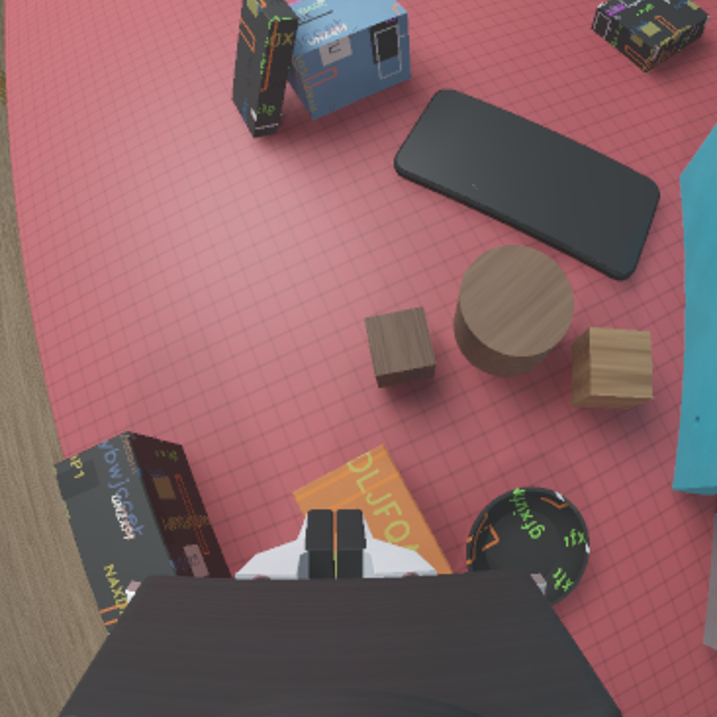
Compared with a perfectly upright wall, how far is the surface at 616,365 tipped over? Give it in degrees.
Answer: 90°
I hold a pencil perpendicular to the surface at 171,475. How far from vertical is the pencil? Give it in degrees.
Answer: 90°
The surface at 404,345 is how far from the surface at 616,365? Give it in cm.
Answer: 10.2 cm
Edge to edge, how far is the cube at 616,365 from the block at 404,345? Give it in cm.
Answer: 7.3 cm
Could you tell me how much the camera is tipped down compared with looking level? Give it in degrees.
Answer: 75°
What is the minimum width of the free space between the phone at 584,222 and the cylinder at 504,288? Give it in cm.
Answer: 2.8 cm
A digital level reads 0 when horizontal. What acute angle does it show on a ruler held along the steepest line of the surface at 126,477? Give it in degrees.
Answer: 0°
